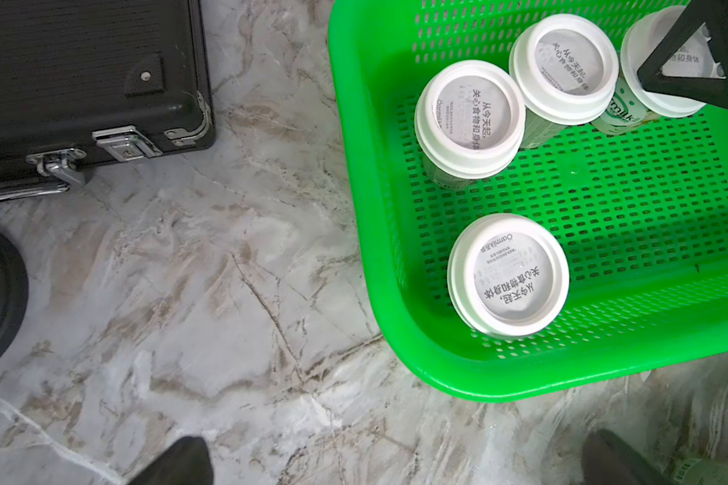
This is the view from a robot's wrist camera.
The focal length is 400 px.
Q: How far into the scene is the yogurt cup at 471,106, counting from the camera?
1. 52.7 cm
2. 11.9 cm
3. 25.1 cm
A: 3
Q: Tell me if the yogurt cup at 471,106 is wider than 4.6 cm.
1. Yes
2. No
A: 1
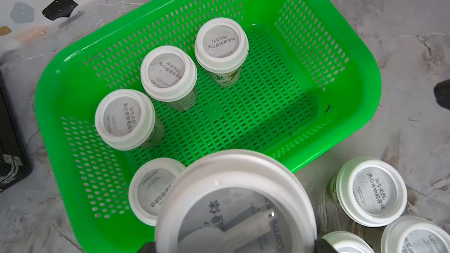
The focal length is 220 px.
Q: How far into the scene is the basket, counting from the camera?
1. 34.0 cm
2. 16.2 cm
3. 7.7 cm
A: 1
